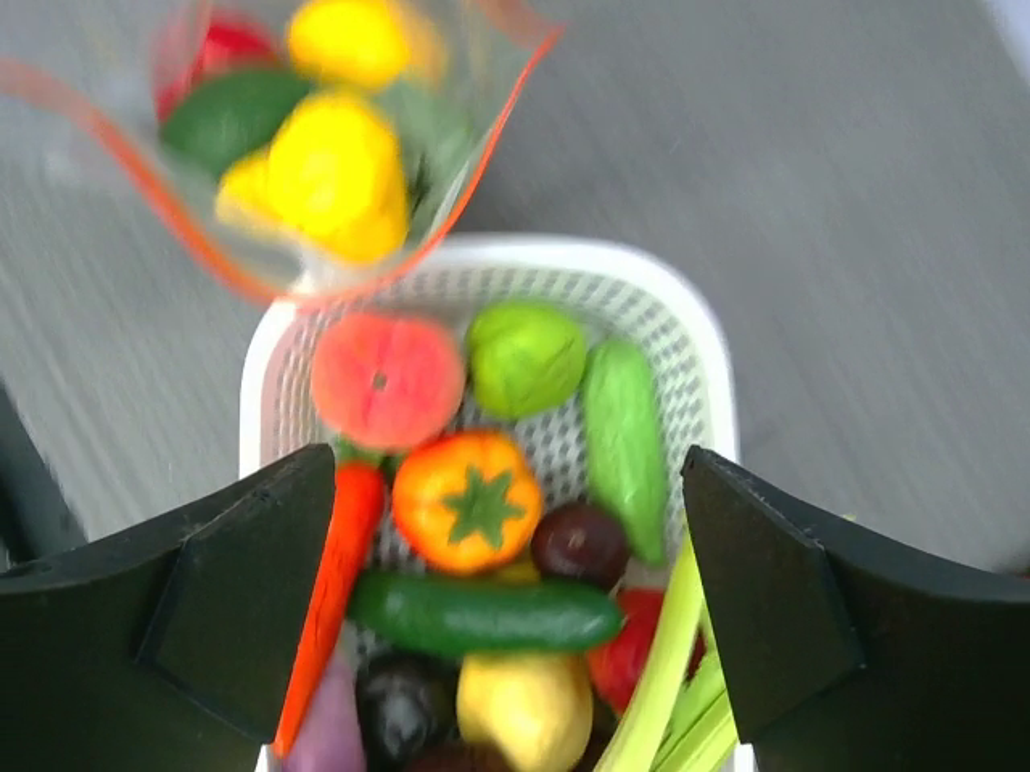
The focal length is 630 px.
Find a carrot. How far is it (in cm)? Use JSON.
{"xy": [359, 499], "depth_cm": 33.7}
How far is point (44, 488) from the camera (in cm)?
36.7
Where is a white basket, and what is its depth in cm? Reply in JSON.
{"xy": [613, 285], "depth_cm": 33.1}
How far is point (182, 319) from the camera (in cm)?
37.7
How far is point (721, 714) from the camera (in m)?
0.27
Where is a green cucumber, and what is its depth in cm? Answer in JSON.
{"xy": [230, 116], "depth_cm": 27.7}
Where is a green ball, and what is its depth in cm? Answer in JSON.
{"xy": [527, 346], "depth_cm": 32.8}
